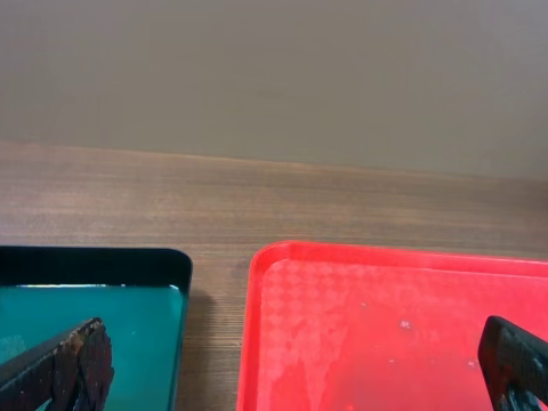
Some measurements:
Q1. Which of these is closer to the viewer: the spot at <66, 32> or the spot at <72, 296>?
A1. The spot at <72, 296>

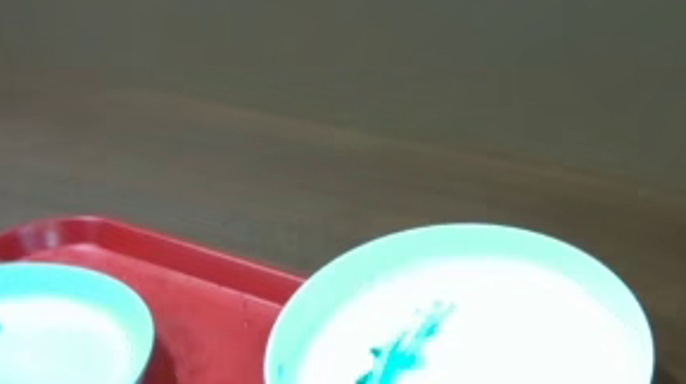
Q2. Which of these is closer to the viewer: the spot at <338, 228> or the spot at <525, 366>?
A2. The spot at <525, 366>

